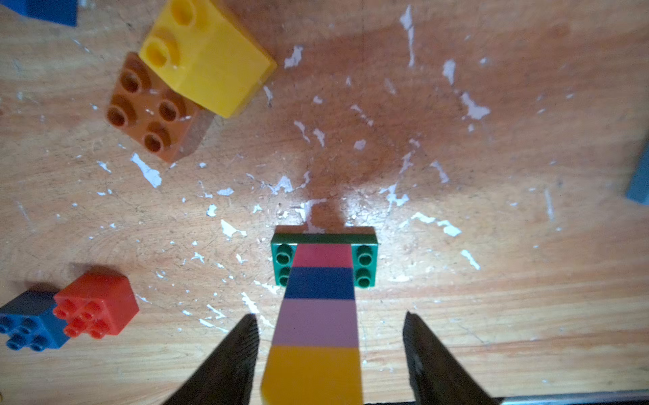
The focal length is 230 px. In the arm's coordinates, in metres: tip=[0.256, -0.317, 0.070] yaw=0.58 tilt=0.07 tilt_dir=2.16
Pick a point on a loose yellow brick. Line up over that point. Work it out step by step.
Loose yellow brick: at (207, 56)
Spot straight below the gripper: (328, 324)
Offset right in the image ≈ -0.043 m
Offset up in the image ≈ 0.095 m
Image right, in the arm's axes = (cos(yaw), sin(yaw)) = (cos(0.58), sin(0.58)) = (0.836, 0.548)
Image up, in the arm's axes = (-sin(yaw), cos(yaw)) = (-0.548, 0.836)
Move = offset right * image right + offset up * image up = -0.043 * (0.836, 0.548) + 0.095 * (-0.548, 0.836) = (-0.088, 0.056) m
Target = tip + move = (0.256, -0.317) + (-0.088, 0.056) = (0.168, -0.261) m
Length of the move = sqrt((-0.088)^2 + 0.056^2) = 0.104 m
Lined up before moving (within 0.02 m)? 0.104 >= 0.02, so no
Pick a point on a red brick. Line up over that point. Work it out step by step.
Red brick: at (95, 305)
Spot straight below the gripper: (328, 324)
Offset right in the image ≈ -0.149 m
Offset up in the image ≈ -0.032 m (measured in the arm's xy plane; from this camera angle, the point appears above the landing spot)
Image right, in the arm's axes = (cos(yaw), sin(yaw)) = (cos(0.58), sin(0.58)) = (0.836, 0.548)
Image up, in the arm's axes = (-sin(yaw), cos(yaw)) = (-0.548, 0.836)
Move = offset right * image right + offset up * image up = -0.149 * (0.836, 0.548) + (-0.032) * (-0.548, 0.836) = (-0.107, -0.108) m
Target = tip + move = (0.256, -0.317) + (-0.107, -0.108) = (0.149, -0.425) m
Length of the move = sqrt((-0.107)^2 + (-0.108)^2) = 0.152 m
Lined up before moving (within 0.02 m)? 0.152 >= 0.02, so no
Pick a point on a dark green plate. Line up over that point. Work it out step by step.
Dark green plate: at (365, 266)
Spot straight below the gripper: (328, 324)
Offset right in the image ≈ 0.023 m
Offset up in the image ≈ -0.007 m (measured in the arm's xy plane; from this camera angle, the point appears above the landing spot)
Image right, in the arm's axes = (cos(yaw), sin(yaw)) = (cos(0.58), sin(0.58)) = (0.836, 0.548)
Image up, in the arm's axes = (-sin(yaw), cos(yaw)) = (-0.548, 0.836)
Move = offset right * image right + offset up * image up = 0.023 * (0.836, 0.548) + (-0.007) * (-0.548, 0.836) = (0.023, 0.007) m
Target = tip + move = (0.256, -0.317) + (0.023, 0.007) = (0.279, -0.310) m
Length of the move = sqrt(0.023^2 + 0.007^2) = 0.024 m
Lined up before moving (within 0.02 m)? 0.024 >= 0.02, so no
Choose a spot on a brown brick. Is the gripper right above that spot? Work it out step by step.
Brown brick: at (151, 109)
Spot straight below the gripper: (328, 324)
Offset right in the image ≈ -0.074 m
Offset up in the image ≈ 0.078 m
Image right, in the arm's axes = (cos(yaw), sin(yaw)) = (cos(0.58), sin(0.58)) = (0.836, 0.548)
Image up, in the arm's axes = (-sin(yaw), cos(yaw)) = (-0.548, 0.836)
Move = offset right * image right + offset up * image up = -0.074 * (0.836, 0.548) + 0.078 * (-0.548, 0.836) = (-0.105, 0.025) m
Target = tip + move = (0.256, -0.317) + (-0.105, 0.025) = (0.151, -0.292) m
Length of the move = sqrt((-0.105)^2 + 0.025^2) = 0.108 m
Lined up (within 0.02 m)? 0.108 >= 0.02, so no
